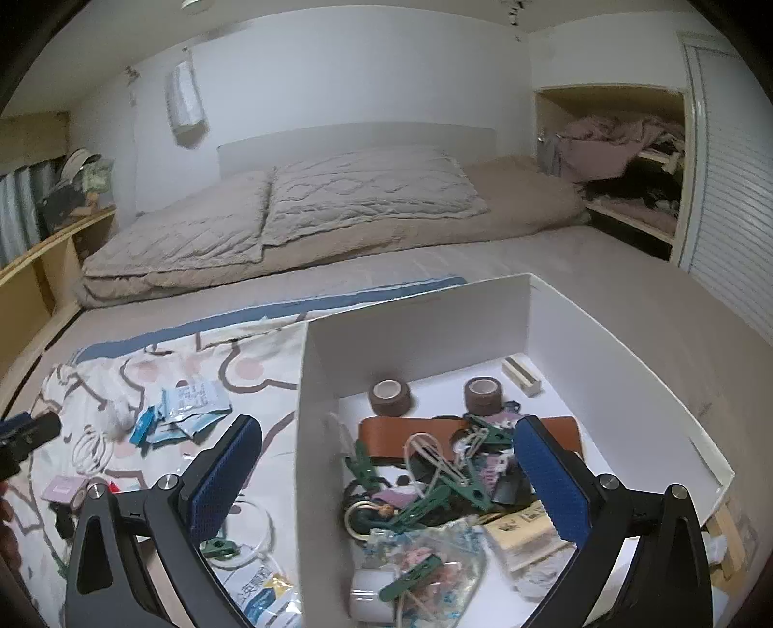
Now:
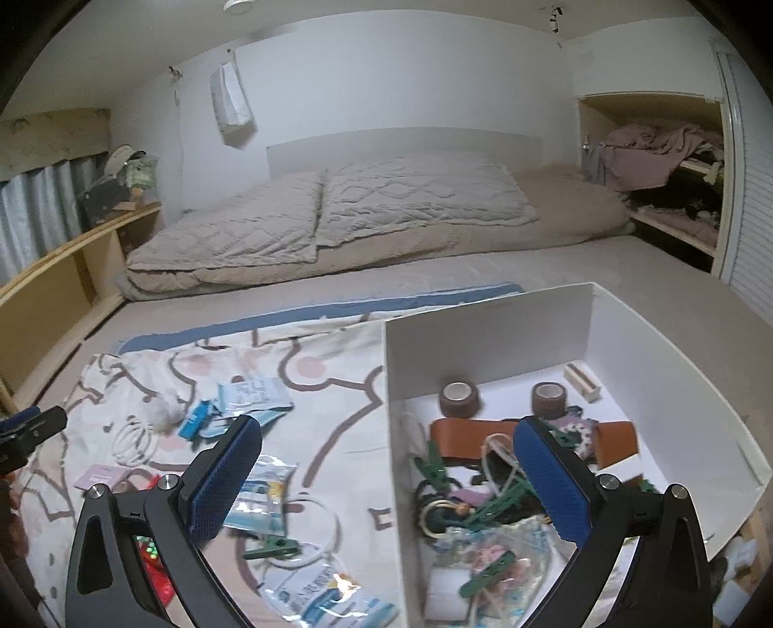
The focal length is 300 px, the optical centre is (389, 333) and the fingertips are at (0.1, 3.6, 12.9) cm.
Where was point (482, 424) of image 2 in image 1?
[413, 422]
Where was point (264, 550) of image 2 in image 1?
[204, 551]
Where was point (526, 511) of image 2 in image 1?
[456, 513]
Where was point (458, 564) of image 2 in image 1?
[388, 566]
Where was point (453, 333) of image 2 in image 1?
[380, 330]
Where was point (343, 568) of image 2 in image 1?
[278, 568]
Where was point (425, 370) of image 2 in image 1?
[356, 369]
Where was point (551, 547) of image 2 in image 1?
[485, 549]
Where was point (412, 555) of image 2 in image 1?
[340, 556]
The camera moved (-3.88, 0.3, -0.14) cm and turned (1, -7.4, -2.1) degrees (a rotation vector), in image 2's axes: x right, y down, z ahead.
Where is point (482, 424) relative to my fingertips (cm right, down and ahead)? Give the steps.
In image 1: (413, 422)
Lens distortion: too large to triangulate
Depth ≈ 28.3 cm
Right of the camera ≈ 9.5 cm
Down from the camera ≈ 9.2 cm
From the fingertips = (right, down, depth) - fingertips = (9.5, 9.2, 28.3) - (0.1, 3.6, 12.9) = (9.4, 5.6, 15.4) cm
Would closing now pinch that exact spot? no
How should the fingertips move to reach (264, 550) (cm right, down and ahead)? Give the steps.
In image 1: (204, 551)
Lens distortion: too large to triangulate
Depth ≈ 18.6 cm
Right of the camera ≈ -10.5 cm
Down from the camera ≈ 18.2 cm
From the fingertips = (right, down, depth) - fingertips = (-10.5, 18.2, 18.6) - (0.1, 3.6, 12.9) = (-10.6, 14.6, 5.7) cm
Would closing now pinch that exact spot? no
